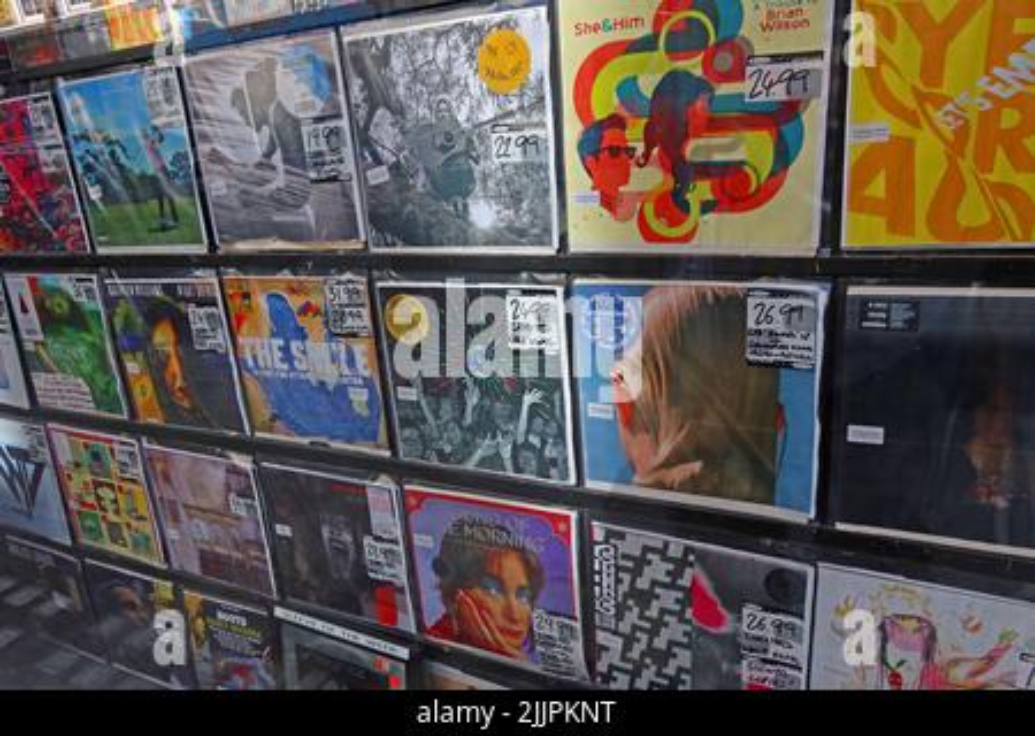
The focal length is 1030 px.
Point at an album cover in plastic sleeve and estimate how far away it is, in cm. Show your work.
Position in the image: (702, 389)
Endpoints: (576, 336), (817, 440)
Size in pixels = sqrt((817 - 576)^2 + (440 - 336)^2) = 262 px
True size ≈ 34.5 cm
Depth = focal length * true size / size in pixels = 1030 * 34.5 / 262 = 135.6 cm
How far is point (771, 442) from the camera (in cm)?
132.5
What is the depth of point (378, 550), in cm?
170.3
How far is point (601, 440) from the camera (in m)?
1.448
